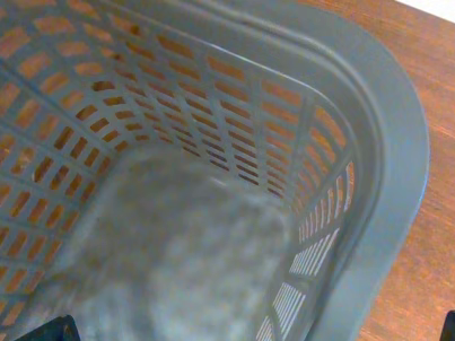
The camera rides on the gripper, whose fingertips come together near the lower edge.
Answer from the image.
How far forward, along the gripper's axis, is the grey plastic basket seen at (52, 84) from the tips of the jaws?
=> Approx. 242 millimetres.
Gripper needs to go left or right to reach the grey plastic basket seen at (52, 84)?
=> Pretty sure it's left.
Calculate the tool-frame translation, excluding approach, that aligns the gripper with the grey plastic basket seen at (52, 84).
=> It's 174 millimetres left and 29 millimetres up.
